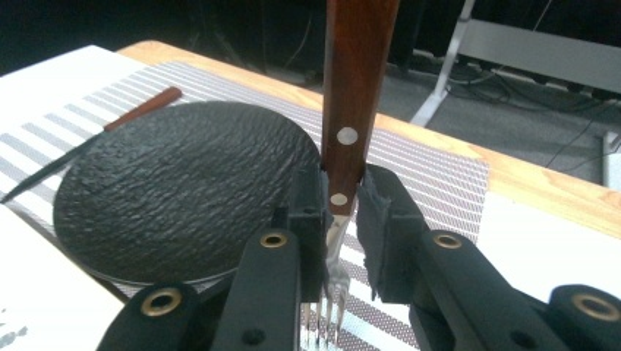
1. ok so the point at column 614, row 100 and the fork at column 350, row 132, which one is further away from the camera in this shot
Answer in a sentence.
Of the point at column 614, row 100 and the fork at column 350, row 132, the one with the larger depth is the point at column 614, row 100.
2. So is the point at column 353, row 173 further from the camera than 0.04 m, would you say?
yes
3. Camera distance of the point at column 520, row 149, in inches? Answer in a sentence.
In this image, the depth of the point at column 520, row 149 is roughly 53.3 in.
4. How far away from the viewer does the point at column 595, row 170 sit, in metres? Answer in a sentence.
In camera coordinates, the point at column 595, row 170 has a depth of 1.276 m.
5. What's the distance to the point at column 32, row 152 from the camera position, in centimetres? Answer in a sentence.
The distance from the camera to the point at column 32, row 152 is 30.7 cm.
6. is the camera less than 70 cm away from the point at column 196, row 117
yes
